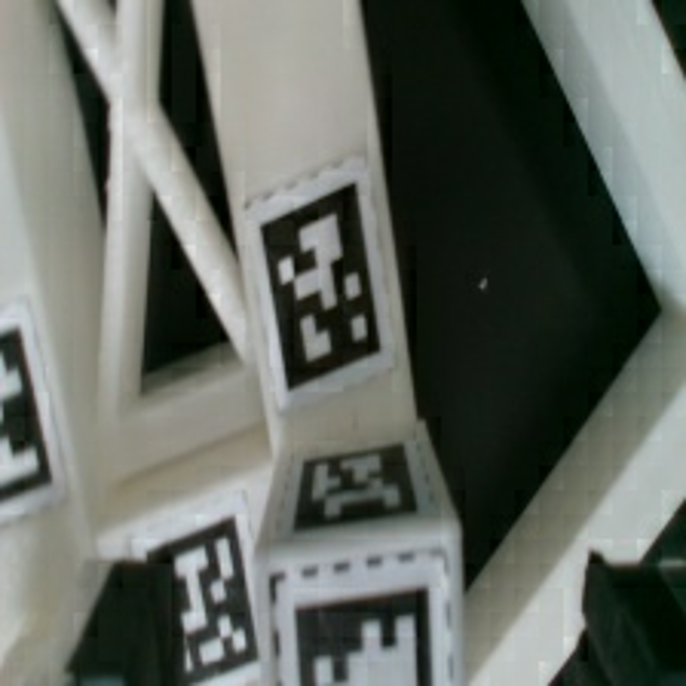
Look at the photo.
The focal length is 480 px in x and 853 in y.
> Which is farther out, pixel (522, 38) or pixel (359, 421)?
Pixel (522, 38).
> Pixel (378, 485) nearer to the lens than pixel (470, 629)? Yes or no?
Yes.
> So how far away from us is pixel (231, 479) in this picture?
4.1 inches.
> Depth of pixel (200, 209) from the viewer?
4.2 inches.
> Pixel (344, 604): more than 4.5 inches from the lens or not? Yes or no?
No.
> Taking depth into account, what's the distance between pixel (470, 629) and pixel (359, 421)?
4.9 inches.
